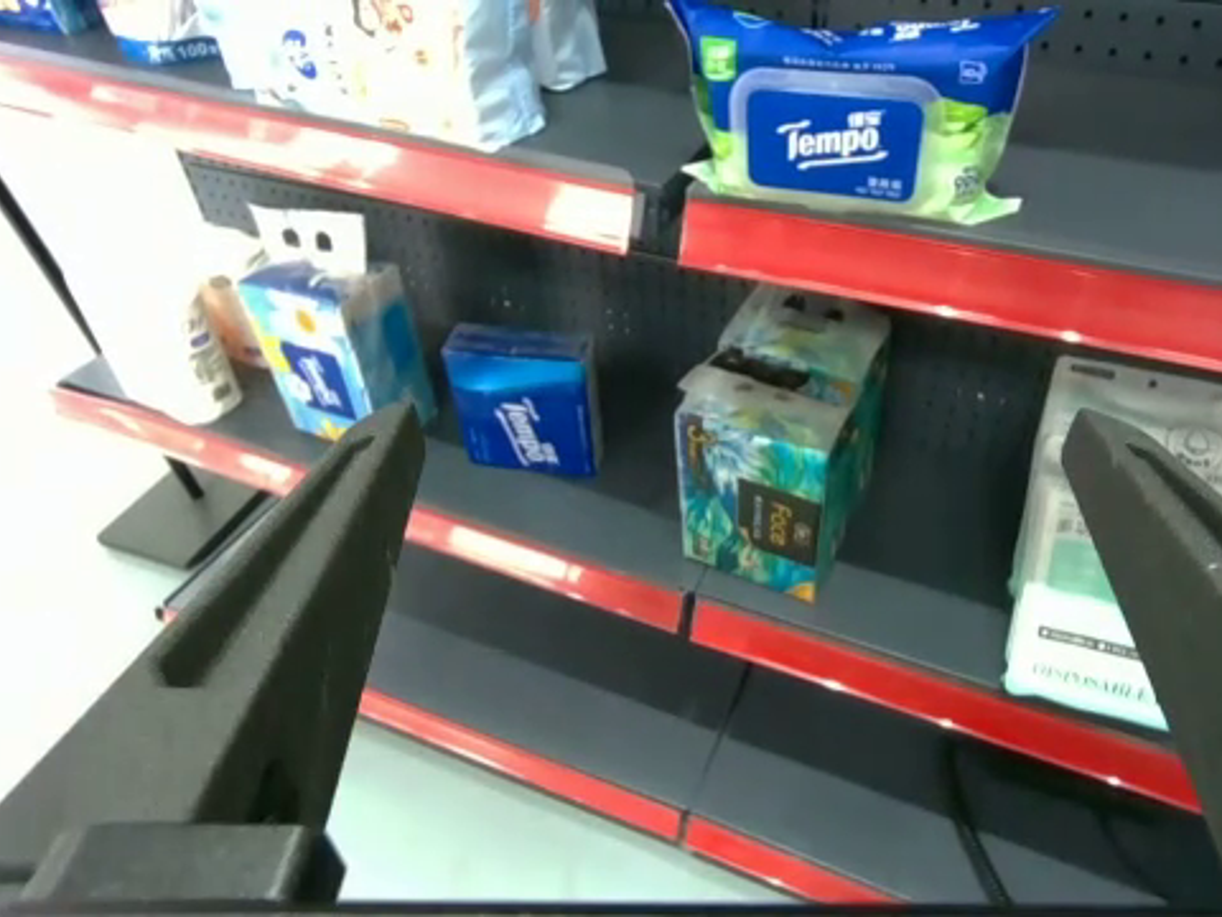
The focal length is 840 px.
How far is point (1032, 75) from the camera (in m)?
0.625
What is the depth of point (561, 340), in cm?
80.7
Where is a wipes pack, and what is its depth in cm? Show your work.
Pixel: (854, 115)
Endpoints: (698, 109), (1011, 118)
Size in pixels = √((1011 - 698)² + (118 - 109)²) = 313 px
Real size ≈ 16.7 cm
Distance = focal length × real size / size in pixels = 840 × 16.7 / 313 = 44.8 cm
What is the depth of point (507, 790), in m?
1.098
